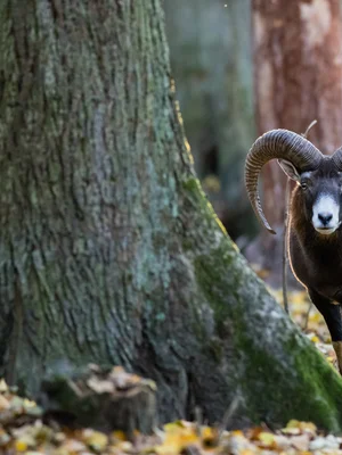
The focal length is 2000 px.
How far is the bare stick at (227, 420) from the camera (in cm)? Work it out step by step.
Endpoints: (240, 395), (216, 442)
True span ≈ 30.1 cm
Span in pixels = √((240 - 216)² + (442 - 395)²) = 53 px
Depth = focal length · true span / span in pixels = 2000 · 30.1 / 53 = 1135.8 cm
